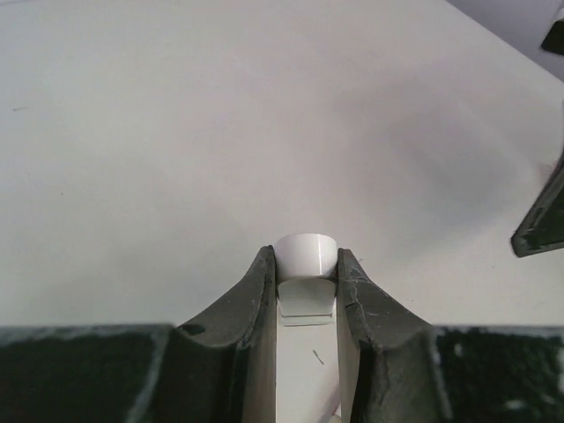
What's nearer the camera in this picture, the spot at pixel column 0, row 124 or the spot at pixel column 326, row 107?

The spot at pixel column 0, row 124.

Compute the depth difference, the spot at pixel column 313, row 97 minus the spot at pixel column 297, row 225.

101mm.

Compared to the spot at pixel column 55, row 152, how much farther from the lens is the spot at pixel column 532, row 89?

161mm.

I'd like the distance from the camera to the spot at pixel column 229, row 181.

359mm.

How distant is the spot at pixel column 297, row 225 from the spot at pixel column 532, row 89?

432mm.

